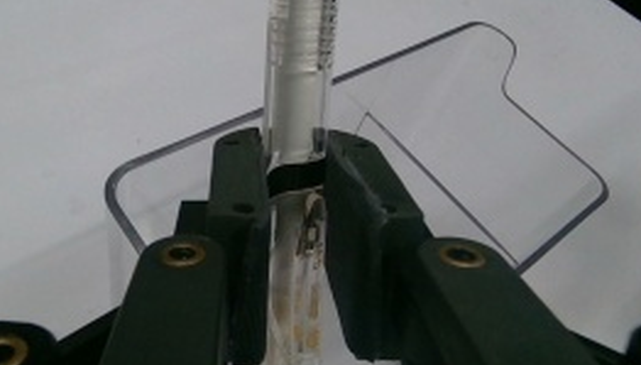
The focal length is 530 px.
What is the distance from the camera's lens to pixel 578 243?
0.881 feet

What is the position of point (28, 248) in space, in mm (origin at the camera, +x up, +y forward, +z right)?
(-25, 186, -109)

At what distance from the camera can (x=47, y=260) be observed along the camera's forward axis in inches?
7.32

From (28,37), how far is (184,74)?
3.13 inches

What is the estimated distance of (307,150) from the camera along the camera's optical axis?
0.106 metres

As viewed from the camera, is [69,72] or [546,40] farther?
[546,40]

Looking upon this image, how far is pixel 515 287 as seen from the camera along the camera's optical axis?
72 millimetres

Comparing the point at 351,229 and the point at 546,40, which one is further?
the point at 546,40

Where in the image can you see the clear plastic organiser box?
[519, 109]

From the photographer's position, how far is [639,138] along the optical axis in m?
0.335

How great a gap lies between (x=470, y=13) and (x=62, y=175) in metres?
0.280

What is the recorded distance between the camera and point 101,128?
0.226 metres

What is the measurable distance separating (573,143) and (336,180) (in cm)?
25.3

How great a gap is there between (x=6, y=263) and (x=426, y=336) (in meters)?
0.165

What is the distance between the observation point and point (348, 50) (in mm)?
306

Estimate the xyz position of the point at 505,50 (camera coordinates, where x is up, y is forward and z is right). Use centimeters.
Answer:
(8.3, 34.9, 11.5)

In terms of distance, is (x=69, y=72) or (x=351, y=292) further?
(x=69, y=72)

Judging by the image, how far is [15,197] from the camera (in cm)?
19.6
